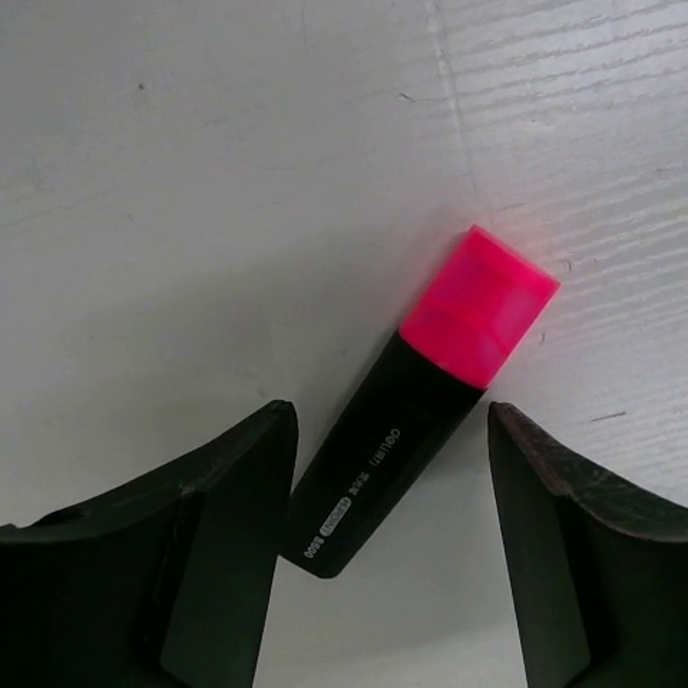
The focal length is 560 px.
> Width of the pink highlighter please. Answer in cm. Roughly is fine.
3 cm
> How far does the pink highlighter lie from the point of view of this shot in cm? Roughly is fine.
14 cm
